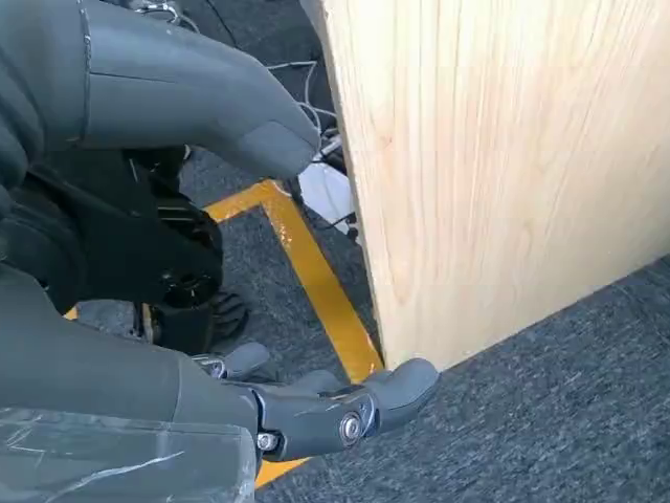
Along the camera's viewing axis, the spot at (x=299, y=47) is 1303 mm out.
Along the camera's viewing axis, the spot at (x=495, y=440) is 630 mm out.
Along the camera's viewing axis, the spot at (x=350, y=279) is 825 mm out.
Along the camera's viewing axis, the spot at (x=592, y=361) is 681 mm out.
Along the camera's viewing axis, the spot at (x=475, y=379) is 679 mm out.
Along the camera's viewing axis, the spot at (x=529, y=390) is 664 mm out.
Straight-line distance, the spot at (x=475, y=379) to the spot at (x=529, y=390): 75 mm.
